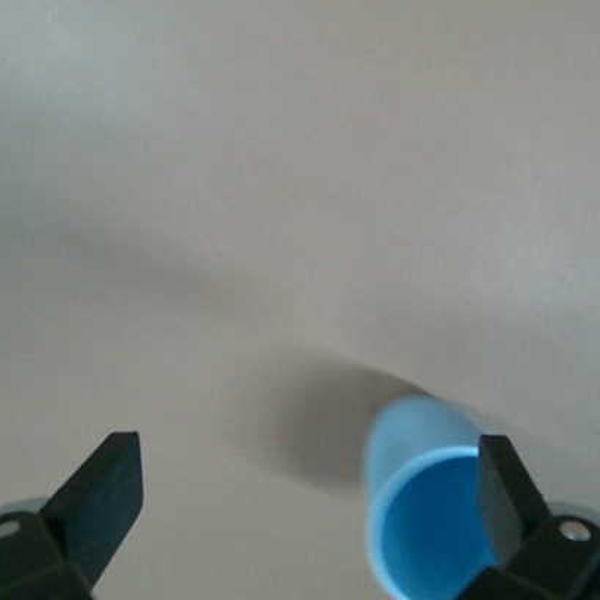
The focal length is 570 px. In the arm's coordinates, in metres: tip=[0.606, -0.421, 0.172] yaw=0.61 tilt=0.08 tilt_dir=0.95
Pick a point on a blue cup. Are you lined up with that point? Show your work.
Blue cup: at (434, 534)
Where the gripper would land: (306, 344)
Gap right in the image ≈ 0.061 m
Gap up in the image ≈ -0.087 m
Image right, in the arm's axes = (cos(yaw), sin(yaw)) = (cos(0.61), sin(0.61)) = (0.820, 0.573)
Image up, in the arm's axes = (-sin(yaw), cos(yaw)) = (-0.573, 0.820)
Move = gap right * image right + gap up * image up = 0.061 * (0.820, 0.573) + (-0.087) * (-0.573, 0.820) = (0.100, -0.036) m
Target = tip + move = (0.606, -0.421) + (0.100, -0.036) = (0.706, -0.457) m
Length of the move = sqrt(0.100^2 + (-0.036)^2) = 0.106 m
Lined up (within 0.02 m)? 0.106 >= 0.02, so no
